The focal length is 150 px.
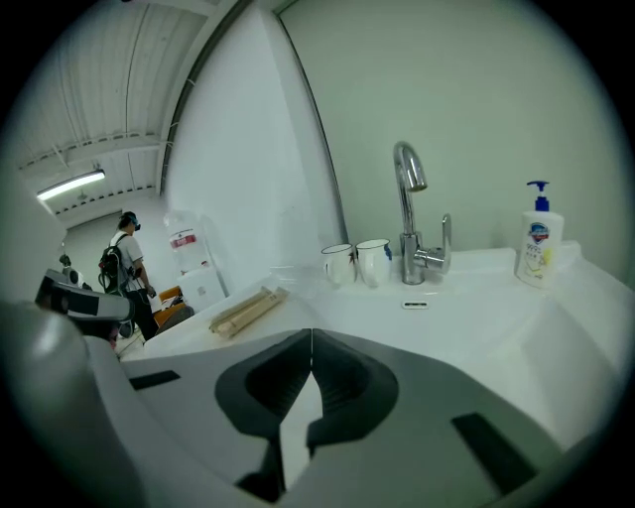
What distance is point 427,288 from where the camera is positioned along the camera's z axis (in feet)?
0.87

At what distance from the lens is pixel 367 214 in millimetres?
501

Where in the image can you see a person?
(128, 263)

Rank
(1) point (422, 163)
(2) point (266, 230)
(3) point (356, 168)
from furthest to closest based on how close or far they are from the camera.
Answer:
(2) point (266, 230), (3) point (356, 168), (1) point (422, 163)

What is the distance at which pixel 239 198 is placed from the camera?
642 mm

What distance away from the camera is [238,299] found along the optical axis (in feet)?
1.42

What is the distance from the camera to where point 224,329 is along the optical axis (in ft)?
0.89

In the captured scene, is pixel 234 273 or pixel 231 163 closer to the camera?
pixel 231 163

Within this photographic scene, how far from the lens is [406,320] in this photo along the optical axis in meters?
0.24

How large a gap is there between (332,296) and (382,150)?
1.566ft

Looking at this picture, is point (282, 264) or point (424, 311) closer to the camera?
point (424, 311)

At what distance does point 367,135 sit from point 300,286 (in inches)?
21.64

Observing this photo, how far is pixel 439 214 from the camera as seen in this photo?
374 mm

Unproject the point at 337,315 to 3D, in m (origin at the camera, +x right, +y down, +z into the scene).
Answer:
(0.046, 0.128, 0.303)

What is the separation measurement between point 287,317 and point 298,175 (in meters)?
0.41

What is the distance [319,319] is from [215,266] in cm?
113.8

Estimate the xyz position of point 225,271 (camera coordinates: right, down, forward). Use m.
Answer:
(-0.656, 0.121, 0.991)

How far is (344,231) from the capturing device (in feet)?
1.86
